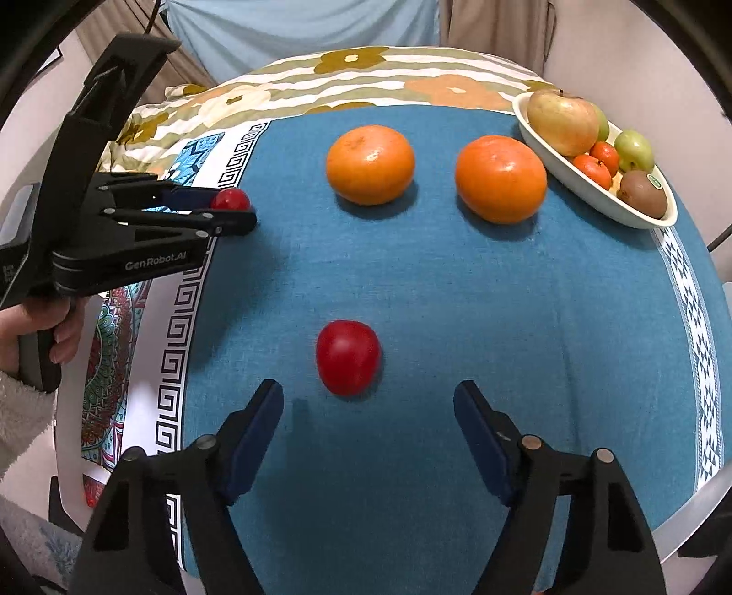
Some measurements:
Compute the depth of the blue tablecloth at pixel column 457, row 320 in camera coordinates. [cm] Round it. 15 centimeters
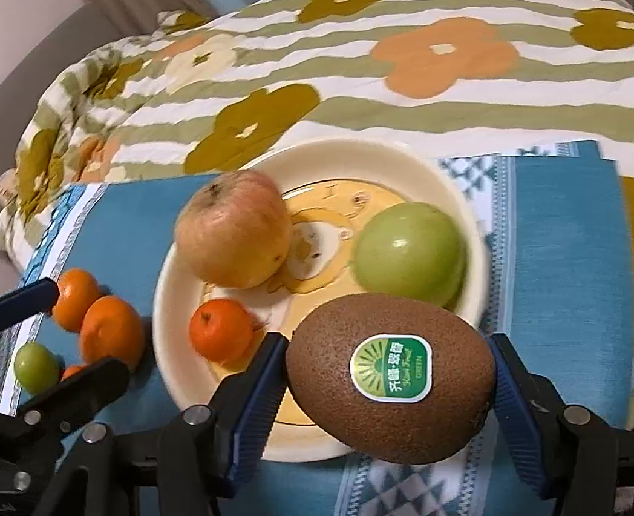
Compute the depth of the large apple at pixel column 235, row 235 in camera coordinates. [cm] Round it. 19 centimeters
